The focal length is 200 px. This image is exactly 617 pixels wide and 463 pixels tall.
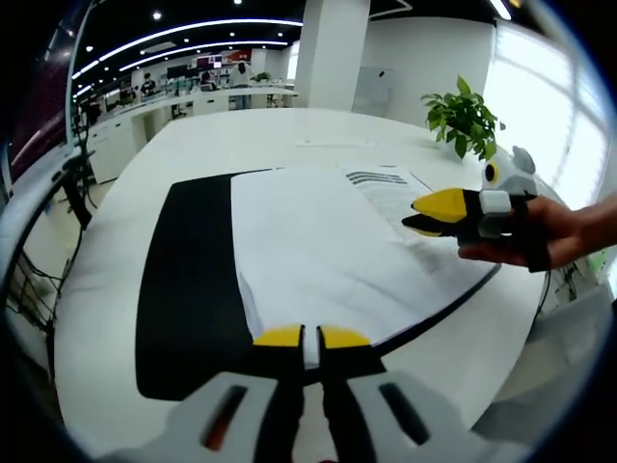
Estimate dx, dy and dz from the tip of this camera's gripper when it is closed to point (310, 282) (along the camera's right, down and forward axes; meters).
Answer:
(-0.003, -0.013, 0.064)

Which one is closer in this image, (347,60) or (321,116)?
(321,116)

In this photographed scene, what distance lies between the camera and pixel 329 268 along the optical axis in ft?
0.63

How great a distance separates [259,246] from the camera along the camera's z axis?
207mm

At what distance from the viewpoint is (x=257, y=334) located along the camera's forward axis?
139 millimetres

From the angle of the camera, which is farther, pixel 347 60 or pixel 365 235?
pixel 347 60

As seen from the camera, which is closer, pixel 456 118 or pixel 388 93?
pixel 456 118

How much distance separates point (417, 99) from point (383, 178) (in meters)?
2.75

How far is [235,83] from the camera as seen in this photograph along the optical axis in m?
3.17

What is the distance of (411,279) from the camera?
0.614 ft

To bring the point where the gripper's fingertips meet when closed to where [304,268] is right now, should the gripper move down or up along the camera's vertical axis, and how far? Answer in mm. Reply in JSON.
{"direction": "up", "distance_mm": 24}

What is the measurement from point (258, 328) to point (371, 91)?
11.968 feet

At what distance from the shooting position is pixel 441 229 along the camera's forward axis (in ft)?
0.59

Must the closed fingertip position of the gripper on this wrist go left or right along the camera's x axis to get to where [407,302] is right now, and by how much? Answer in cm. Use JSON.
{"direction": "right", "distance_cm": 8.7}

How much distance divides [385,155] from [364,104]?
325.0 cm

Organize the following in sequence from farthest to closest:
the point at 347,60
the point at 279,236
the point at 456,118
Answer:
the point at 347,60 → the point at 456,118 → the point at 279,236

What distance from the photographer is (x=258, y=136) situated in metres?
0.49

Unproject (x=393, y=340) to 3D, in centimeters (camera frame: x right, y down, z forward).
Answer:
(7.0, 9.1, 14.3)

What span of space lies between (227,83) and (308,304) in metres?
4.96

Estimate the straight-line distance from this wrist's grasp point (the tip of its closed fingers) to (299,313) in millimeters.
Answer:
42

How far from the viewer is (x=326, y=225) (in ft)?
0.79

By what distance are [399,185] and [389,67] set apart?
3.23m

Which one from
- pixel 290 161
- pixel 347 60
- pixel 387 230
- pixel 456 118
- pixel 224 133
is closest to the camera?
pixel 387 230

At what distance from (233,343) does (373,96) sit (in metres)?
3.63

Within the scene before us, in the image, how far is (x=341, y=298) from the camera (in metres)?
0.17

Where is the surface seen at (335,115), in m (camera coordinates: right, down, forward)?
(0.123, -0.566, 0.870)

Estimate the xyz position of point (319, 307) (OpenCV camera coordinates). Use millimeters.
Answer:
(7, 63, 161)
